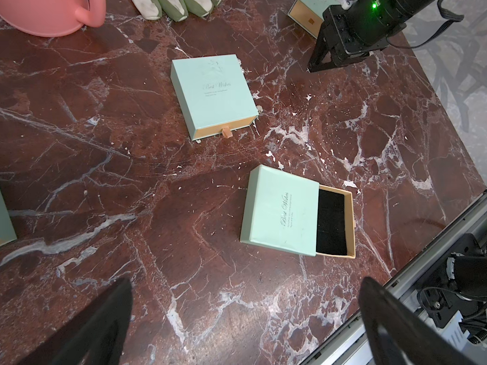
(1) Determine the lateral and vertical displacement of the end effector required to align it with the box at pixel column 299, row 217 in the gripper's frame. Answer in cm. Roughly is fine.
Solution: Shift 7 cm to the right and 10 cm down.
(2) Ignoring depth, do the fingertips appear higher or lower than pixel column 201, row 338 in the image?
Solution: In the image, the fingertips appear higher than pixel column 201, row 338.
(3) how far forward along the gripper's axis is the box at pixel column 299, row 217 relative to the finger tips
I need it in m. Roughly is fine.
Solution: 0.17 m more.
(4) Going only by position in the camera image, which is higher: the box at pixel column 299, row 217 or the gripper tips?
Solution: In the camera image, the box at pixel column 299, row 217 appears higher than the gripper tips.
